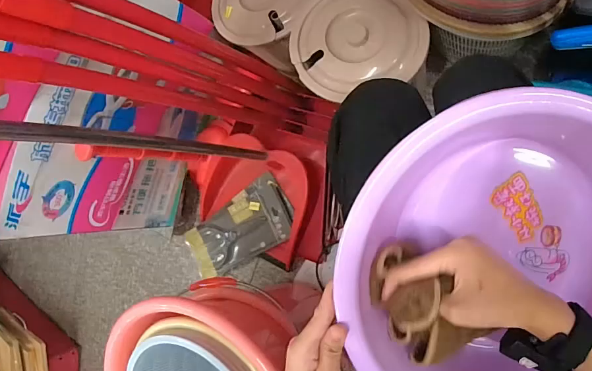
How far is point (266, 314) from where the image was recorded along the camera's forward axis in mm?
574

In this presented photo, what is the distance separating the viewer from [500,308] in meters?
0.27

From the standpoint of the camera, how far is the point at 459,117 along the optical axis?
266 millimetres

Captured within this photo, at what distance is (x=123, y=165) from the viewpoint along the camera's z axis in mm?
720

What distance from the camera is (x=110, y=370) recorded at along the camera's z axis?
1.767 ft

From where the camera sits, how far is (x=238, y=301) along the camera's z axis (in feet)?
1.95

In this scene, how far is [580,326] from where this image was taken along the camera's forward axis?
0.786 ft

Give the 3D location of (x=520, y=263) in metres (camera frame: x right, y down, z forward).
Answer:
(0.231, 0.078, 0.367)

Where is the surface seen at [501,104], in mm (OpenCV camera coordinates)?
(142, -61, 257)

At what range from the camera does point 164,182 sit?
91.0 cm

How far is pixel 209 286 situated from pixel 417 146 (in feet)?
1.46

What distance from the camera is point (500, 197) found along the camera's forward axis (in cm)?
36.6

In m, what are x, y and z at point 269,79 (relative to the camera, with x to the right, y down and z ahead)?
(-0.052, -0.191, 0.713)

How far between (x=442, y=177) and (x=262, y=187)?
545 mm
